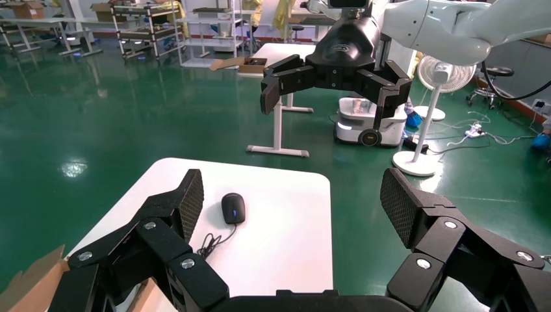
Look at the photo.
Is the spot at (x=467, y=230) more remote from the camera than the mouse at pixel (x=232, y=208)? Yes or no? no
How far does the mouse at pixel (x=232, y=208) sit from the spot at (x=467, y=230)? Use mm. 549
